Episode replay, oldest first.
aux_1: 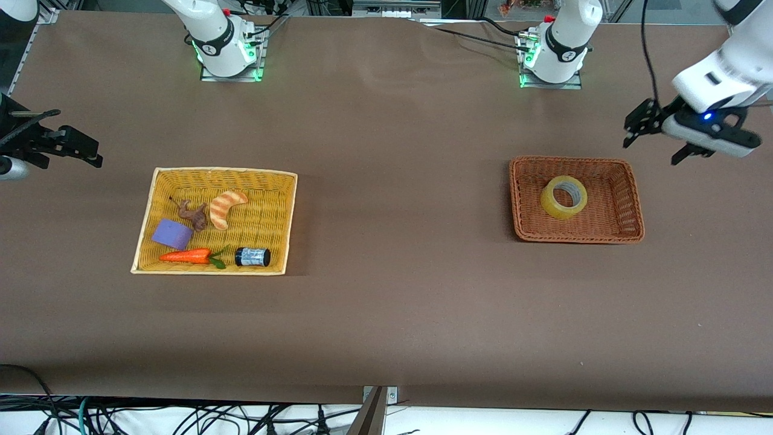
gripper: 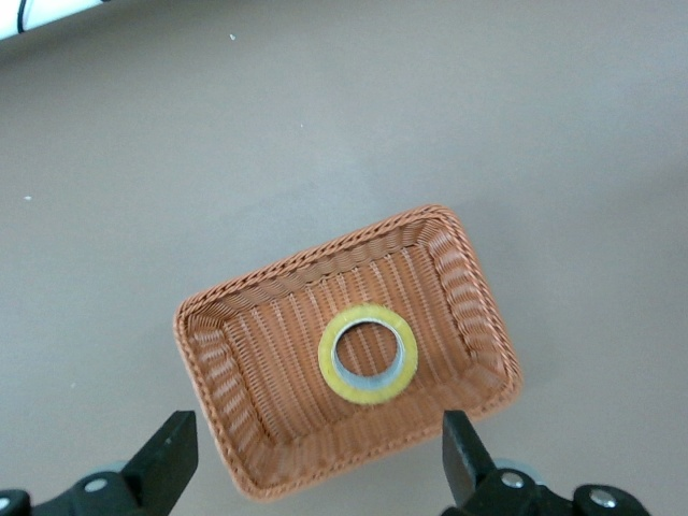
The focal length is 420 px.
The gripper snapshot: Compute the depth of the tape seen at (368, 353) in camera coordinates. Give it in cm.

51.7 cm.

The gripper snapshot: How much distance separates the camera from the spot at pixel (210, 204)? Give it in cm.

52.7 cm.

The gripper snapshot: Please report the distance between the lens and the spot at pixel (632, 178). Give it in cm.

52.6 cm.

